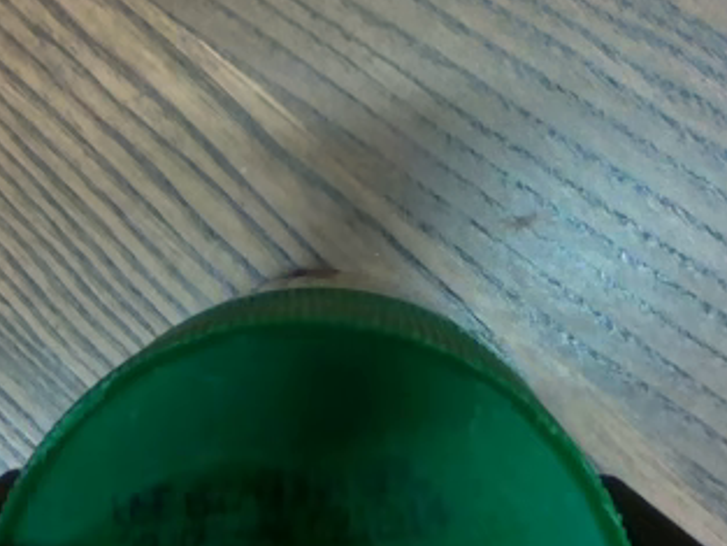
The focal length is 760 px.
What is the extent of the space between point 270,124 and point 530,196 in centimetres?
5.6

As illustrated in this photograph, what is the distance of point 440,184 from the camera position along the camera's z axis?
0.158 meters

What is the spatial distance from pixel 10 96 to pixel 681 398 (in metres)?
0.155

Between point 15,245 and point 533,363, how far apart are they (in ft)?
0.371

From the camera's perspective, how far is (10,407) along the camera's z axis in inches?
6.29

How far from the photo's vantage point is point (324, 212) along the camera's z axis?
15.8cm

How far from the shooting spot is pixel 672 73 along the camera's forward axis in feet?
0.514

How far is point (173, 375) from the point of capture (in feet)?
0.237

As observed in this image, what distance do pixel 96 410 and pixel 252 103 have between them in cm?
9.9

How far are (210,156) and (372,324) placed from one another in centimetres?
9.6

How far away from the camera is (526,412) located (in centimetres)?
7.3

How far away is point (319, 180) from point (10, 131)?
2.70 inches

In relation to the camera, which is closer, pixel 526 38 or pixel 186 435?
pixel 186 435

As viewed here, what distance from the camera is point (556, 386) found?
158mm

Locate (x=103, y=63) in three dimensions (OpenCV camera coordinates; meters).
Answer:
(-0.056, -0.045, 0.158)

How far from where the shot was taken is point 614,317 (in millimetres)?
158

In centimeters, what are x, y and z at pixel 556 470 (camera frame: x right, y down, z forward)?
(1.8, 1.8, 7.2)

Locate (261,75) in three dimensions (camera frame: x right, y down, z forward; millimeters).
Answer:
(-22, -42, 158)

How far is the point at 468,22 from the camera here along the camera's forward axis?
6.18 inches

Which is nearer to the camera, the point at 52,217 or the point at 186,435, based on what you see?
the point at 186,435

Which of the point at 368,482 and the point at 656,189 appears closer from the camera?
the point at 368,482
